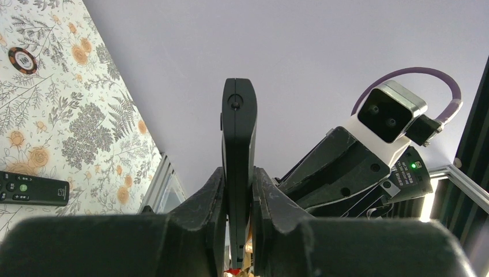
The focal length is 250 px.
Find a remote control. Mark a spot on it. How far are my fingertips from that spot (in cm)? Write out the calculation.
Where the fingertips would meet: at (242, 172), depth: about 14.9 cm
Remote control: at (26, 190), depth: about 32.5 cm
Ahead = object depth - fingertip depth = 32.5 - 14.9 = 17.6 cm
Right of the fingertips: about -28.9 cm
Down from the fingertips: about 4.6 cm
Straight-line distance = sqrt(ahead^2 + right^2 + down^2) = sqrt(17.6^2 + (-28.9)^2 + 4.6^2) = 34.1 cm
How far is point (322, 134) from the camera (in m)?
0.773
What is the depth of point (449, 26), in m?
0.604
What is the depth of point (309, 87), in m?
0.691
